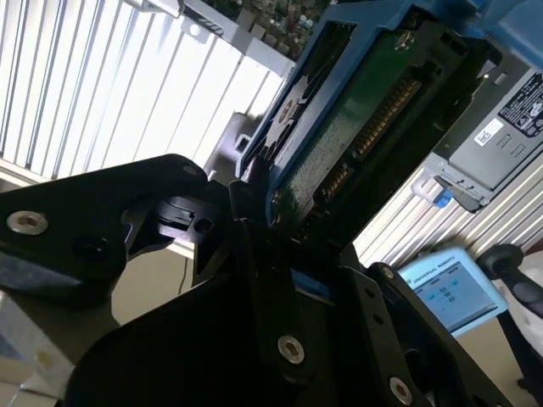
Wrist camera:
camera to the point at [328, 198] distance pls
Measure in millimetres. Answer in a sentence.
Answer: The point at [328, 198] sits about 105mm away.
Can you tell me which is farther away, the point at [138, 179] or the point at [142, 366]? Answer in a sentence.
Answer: The point at [138, 179] is further.
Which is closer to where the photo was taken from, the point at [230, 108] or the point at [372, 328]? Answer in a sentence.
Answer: The closer one is the point at [372, 328].
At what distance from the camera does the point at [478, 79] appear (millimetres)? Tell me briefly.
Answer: Close to 86mm.
